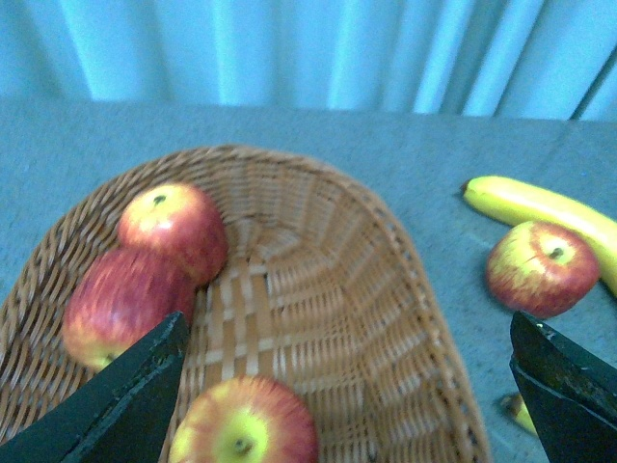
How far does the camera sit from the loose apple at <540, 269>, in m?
Roughly 0.261 m
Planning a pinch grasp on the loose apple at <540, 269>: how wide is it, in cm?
Roughly 7.2 cm
